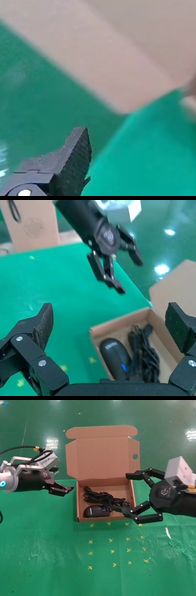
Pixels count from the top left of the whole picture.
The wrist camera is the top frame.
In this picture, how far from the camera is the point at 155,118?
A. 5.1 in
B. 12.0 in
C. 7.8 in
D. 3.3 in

B

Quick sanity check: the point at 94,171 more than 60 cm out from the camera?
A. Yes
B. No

B

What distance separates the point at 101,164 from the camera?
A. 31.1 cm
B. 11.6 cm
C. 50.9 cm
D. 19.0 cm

A

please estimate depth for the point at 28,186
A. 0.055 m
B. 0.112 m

B

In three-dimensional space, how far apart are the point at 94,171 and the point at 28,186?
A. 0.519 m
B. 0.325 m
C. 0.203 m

C

